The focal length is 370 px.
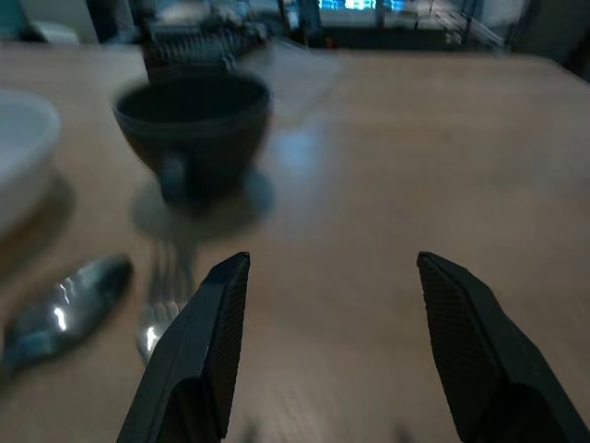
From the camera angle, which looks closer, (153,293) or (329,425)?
(329,425)

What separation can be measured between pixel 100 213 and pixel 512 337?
9.78 inches

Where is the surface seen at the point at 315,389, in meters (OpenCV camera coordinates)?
(0.008, 0.070, 0.150)

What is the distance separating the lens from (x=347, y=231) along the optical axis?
0.23m

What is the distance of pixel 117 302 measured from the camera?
186 millimetres

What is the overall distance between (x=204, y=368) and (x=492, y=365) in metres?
0.05

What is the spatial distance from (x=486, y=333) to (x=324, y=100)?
0.40 m

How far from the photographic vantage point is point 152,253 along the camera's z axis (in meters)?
0.22

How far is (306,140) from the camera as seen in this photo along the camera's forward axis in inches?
13.60

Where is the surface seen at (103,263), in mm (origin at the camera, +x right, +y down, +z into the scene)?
(-102, 25, 199)

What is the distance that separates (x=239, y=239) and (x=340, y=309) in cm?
7.9

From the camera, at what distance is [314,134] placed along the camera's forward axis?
358 millimetres

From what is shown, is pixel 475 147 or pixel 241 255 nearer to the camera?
pixel 241 255

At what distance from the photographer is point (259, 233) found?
9.19 inches

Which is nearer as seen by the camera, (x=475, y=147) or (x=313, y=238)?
(x=313, y=238)

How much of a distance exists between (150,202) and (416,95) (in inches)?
13.51

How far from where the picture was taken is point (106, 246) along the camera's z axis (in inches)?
8.80

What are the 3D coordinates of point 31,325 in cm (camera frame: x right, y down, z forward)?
(-11.8, 4.9, 16.7)

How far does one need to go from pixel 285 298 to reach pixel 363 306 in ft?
0.13

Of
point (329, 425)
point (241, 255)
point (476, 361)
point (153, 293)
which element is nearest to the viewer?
point (476, 361)

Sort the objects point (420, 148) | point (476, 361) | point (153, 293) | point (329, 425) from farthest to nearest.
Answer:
1. point (420, 148)
2. point (153, 293)
3. point (329, 425)
4. point (476, 361)

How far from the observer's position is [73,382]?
15.2 centimetres

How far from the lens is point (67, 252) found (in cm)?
21.8
